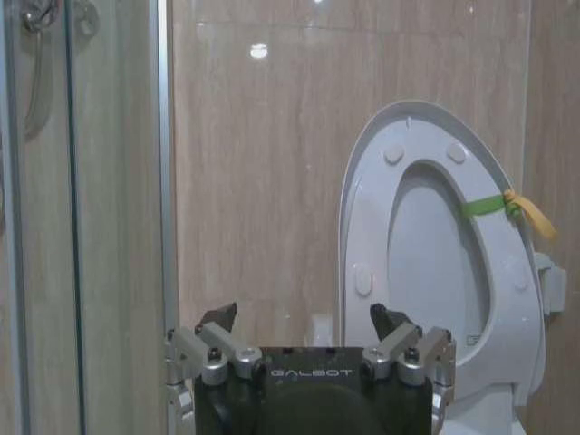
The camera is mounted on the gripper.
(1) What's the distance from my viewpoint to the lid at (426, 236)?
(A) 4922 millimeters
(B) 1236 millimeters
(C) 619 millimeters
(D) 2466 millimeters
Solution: C
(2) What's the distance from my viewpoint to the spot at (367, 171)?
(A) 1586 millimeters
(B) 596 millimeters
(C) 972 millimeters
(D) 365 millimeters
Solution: B
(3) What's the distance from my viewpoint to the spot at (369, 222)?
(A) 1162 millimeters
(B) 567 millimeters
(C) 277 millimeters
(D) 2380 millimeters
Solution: B
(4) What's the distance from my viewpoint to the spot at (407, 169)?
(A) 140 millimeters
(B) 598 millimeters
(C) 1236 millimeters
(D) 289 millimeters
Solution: B
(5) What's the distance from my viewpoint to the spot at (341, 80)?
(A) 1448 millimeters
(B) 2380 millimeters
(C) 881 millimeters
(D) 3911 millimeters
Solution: C
